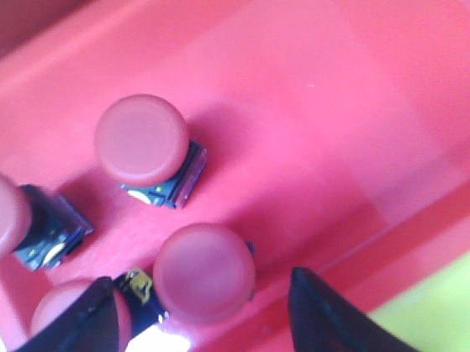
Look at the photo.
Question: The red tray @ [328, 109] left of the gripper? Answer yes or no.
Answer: no

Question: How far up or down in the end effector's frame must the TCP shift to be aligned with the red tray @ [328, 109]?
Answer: 1.3 in up

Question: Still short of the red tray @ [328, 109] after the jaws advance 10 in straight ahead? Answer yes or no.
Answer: no

